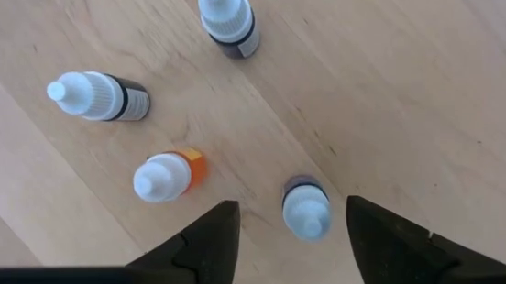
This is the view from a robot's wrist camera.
> If a finger tracing straight across the picture must touch the white-capped bottle at <93, 95> before the orange-banded bottle at <170, 173>, does it start from the right or left?
Left.
> Which gripper side, right or left, should face the orange-banded bottle at <170, 173> for a sideways push, as the camera sees it?
Left.
> Tapping the white-capped bottle at <93, 95> on its left edge sends it which way, toward the centre or away from the centre of the image?
Toward the centre.
